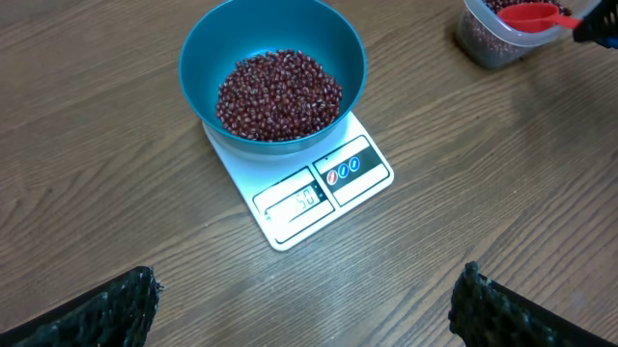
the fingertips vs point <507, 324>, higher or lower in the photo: Higher.
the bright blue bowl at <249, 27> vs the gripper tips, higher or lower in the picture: Higher.
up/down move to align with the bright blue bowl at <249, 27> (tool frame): Up: 2.6 in.
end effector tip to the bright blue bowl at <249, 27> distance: 12.2 in.
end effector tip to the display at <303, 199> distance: 9.0 in.
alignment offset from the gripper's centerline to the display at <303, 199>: Left: 0.3 in, then down: 3.7 in.
